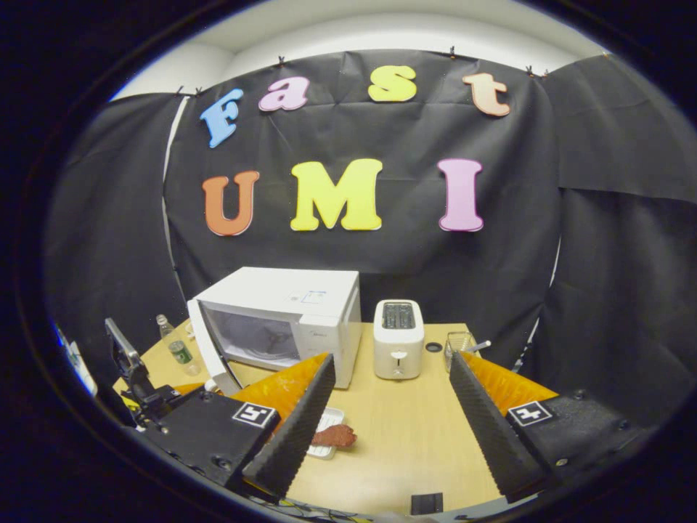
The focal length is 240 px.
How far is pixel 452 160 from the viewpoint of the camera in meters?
0.73

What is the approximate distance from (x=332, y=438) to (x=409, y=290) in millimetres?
690

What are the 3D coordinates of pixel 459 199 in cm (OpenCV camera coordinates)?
(39.8, -26.4, 75.4)

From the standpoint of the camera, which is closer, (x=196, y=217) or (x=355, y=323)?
(x=355, y=323)

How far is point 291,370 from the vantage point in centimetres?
11.8

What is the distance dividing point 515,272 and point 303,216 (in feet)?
2.97

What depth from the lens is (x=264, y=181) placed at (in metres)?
0.87

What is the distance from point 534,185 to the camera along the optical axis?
2.159 feet

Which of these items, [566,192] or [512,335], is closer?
[566,192]

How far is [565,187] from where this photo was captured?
0.58 meters

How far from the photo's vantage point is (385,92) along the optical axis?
0.69m

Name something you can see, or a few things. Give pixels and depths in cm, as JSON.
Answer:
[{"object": "white microwave", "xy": [295, 319], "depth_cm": 47.4}, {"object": "white toaster", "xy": [397, 349], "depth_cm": 49.8}]

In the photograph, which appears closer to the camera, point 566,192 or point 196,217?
point 566,192

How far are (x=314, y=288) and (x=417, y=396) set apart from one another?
41.2 centimetres

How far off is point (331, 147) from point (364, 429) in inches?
40.26

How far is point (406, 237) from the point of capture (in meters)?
0.84

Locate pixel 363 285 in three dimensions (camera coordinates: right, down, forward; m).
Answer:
(0.058, 0.106, 0.918)

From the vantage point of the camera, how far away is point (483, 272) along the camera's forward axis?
31.73 inches
